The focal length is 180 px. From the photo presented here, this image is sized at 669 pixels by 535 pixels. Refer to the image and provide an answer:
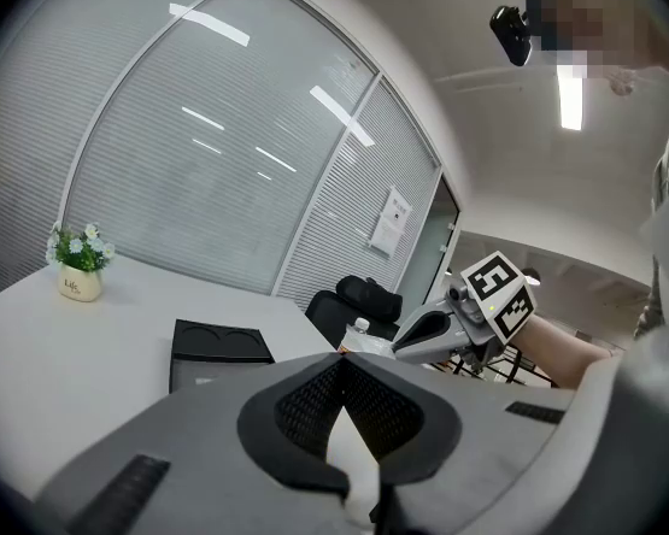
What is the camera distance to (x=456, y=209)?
222.7 centimetres

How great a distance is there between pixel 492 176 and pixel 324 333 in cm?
330.6

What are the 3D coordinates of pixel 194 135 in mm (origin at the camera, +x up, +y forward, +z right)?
(564, 573, -616)

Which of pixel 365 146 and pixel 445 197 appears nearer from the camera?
pixel 365 146

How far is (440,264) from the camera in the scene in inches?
90.54

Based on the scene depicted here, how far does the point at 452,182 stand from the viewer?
1837mm

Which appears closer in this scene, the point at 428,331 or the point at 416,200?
the point at 428,331

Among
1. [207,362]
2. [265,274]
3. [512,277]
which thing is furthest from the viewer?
[265,274]

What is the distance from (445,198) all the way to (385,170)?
4.660ft

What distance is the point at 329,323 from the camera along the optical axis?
0.930 meters

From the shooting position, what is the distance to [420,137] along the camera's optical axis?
1354 mm

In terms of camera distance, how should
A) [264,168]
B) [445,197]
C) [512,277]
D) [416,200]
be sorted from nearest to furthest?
[512,277] → [264,168] → [416,200] → [445,197]

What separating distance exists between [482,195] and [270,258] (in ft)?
9.891

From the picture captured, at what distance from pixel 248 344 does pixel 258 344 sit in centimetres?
2.5

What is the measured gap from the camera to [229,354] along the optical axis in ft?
1.066

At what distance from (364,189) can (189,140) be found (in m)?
1.030

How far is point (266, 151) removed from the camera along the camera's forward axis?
77.3 centimetres

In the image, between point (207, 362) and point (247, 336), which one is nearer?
point (207, 362)

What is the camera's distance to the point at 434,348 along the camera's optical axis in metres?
0.195

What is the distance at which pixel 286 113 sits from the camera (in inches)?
29.49

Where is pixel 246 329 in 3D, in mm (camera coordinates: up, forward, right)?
(-160, 433, -225)

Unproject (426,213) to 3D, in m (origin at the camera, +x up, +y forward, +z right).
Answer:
(0.552, 1.702, 0.943)

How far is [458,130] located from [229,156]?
8.480ft
